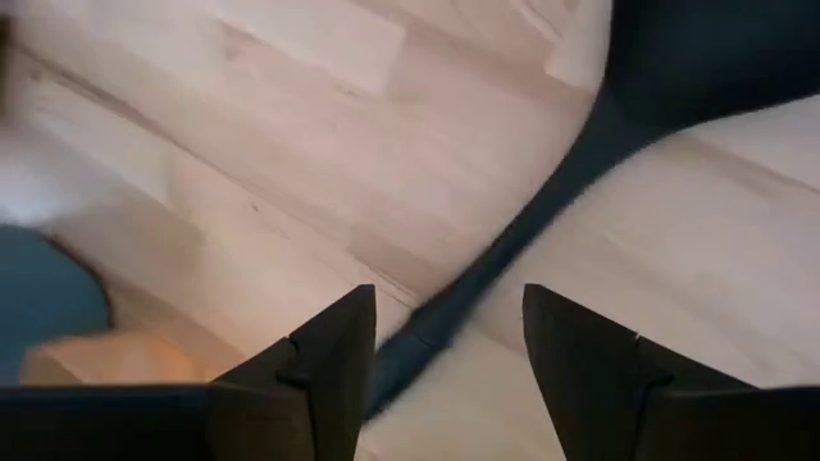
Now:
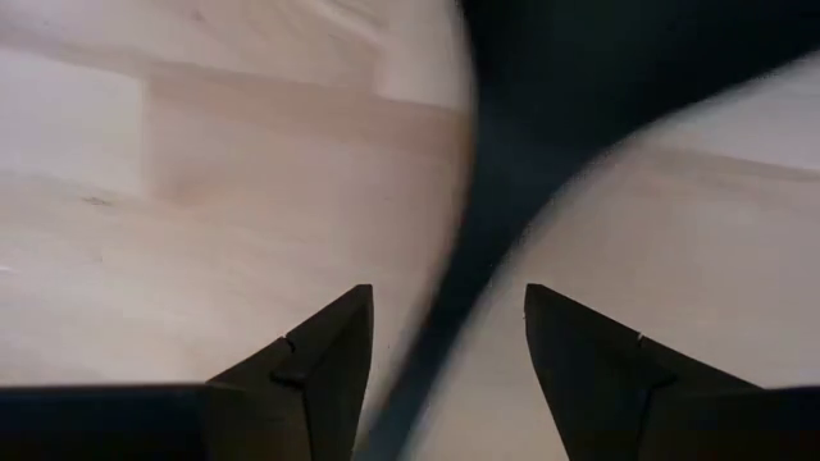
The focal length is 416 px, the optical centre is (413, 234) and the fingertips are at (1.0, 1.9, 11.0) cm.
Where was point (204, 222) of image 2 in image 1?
[410, 121]
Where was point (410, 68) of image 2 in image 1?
[569, 61]
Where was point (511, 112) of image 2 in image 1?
[620, 98]
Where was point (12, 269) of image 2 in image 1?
[279, 122]
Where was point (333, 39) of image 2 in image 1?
[529, 33]
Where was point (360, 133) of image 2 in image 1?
[526, 92]
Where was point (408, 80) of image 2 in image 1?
[565, 67]
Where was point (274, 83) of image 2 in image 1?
[484, 51]
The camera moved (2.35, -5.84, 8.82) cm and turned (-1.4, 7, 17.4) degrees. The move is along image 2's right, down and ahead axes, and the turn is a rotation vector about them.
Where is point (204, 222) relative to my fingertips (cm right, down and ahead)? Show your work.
Match in image 1: (410, 121)
Lens distortion: small
With the camera's turn undone = (410, 121) rotated by (1.4, -7, -17.4) degrees = (323, 123)
Shift in x = 323 - 204 = 119 px
Pixels from centre = 323 - 413 = -90 px
Depth = (focal length * move right - pixels from centre * move ahead) / shift = (416 * 2.35 - (-90) * 8.82) / 119 = (977.6 - (-793.8)) / 119 = 1771.4 / 119 = 14.9 cm
Right of the camera = (x - centre x) * depth / focal length = (204 - 413) * 14.9 / 416 = -7.5 cm
Down from the camera = (y - centre y) * depth / focal length = (222 - 234) * 14.9 / 416 = -0.4 cm
Offset = (right, down, depth) - fingertips = (-7.5, -0.4, 14.9) - (1.0, 1.9, 11.0) = (-8.5, -2.3, 3.9) cm
Between the fingers? no
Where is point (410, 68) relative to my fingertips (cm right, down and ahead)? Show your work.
Match in image 1: (569, 61)
Lens distortion: small
With the camera's turn undone = (569, 61) rotated by (1.4, -7, -17.4) degrees = (457, 24)
Shift in x = 457 - 410 = 47 px
Pixels from centre = 457 - 413 = 44 px
Depth = (focal length * move right - pixels from centre * move ahead) / shift = (416 * 2.35 - 44 * 8.82) / 47 = (977.6 - 388.08) / 47 = 589.52 / 47 = 12.5 cm
Right of the camera = (x - centre x) * depth / focal length = (410 - 413) * 12.5 / 416 = -0.1 cm
Down from the camera = (y - centre y) * depth / focal length = (68 - 234) * 12.5 / 416 = -5.0 cm
Offset = (right, down, depth) - fingertips = (-0.1, -5.0, 12.5) - (1.0, 1.9, 11.0) = (-1.1, -6.9, 1.5) cm
Between the fingers? no
